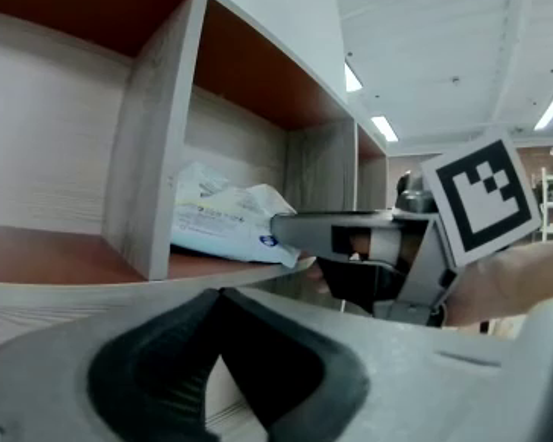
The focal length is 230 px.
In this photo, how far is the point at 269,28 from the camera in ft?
1.17

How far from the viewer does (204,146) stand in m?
0.28

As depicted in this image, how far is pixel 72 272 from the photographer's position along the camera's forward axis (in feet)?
0.30

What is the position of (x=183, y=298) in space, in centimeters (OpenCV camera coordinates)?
(-4.1, 3.6, 9.7)

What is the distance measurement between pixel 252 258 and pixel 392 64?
317.5 centimetres

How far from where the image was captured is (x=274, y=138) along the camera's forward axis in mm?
395

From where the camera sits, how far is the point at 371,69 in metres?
2.45

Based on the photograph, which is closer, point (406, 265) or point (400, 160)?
point (406, 265)

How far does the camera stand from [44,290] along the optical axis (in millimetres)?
69

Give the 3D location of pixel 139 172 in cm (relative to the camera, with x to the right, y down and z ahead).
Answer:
(-9.0, -3.0, 13.0)

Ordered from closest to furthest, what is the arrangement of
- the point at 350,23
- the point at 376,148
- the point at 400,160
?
the point at 376,148, the point at 350,23, the point at 400,160

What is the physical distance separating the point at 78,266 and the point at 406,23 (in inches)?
109.68

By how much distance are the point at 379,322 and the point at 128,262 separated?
0.468 feet

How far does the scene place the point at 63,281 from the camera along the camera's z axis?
79 millimetres

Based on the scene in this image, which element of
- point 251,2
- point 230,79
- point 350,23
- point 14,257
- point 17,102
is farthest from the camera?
point 350,23

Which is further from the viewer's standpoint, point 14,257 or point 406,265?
point 406,265

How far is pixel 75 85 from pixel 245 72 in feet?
0.61

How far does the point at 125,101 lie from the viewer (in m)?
0.17

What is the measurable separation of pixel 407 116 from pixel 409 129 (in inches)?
26.90

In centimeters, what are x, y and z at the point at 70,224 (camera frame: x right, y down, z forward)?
(-18.8, 1.0, 16.1)

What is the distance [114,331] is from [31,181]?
0.591 feet

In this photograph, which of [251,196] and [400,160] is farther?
[400,160]

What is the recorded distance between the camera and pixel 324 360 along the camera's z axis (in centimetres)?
6.5
